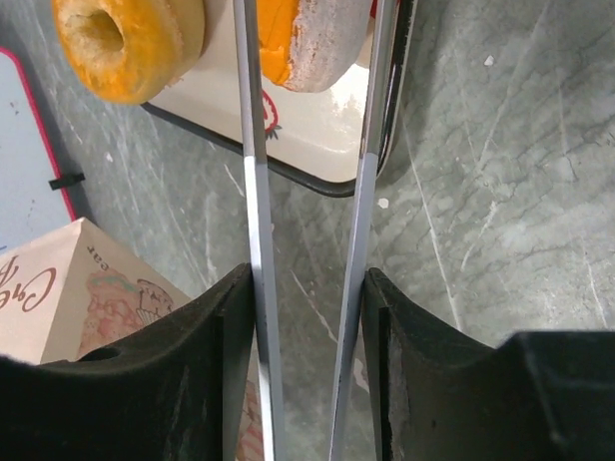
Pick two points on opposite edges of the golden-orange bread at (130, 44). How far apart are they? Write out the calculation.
Real size ~ 8.6 cm
Opposite edges: (61, 44), (202, 44)
Size in the image = 202 - 61 = 141 px
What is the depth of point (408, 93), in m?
0.219
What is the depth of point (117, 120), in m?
0.436
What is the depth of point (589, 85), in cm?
16.8
